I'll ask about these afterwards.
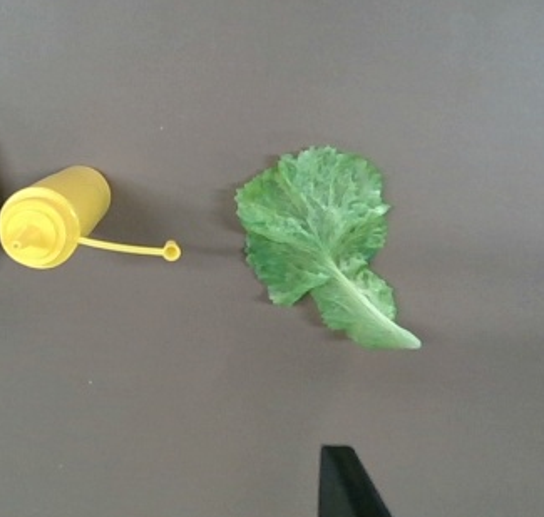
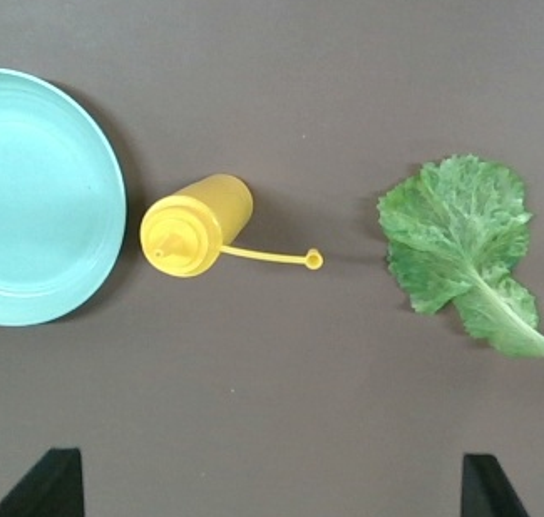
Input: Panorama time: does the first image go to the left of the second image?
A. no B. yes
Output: A. no
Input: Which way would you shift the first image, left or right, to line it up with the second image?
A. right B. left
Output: A. right
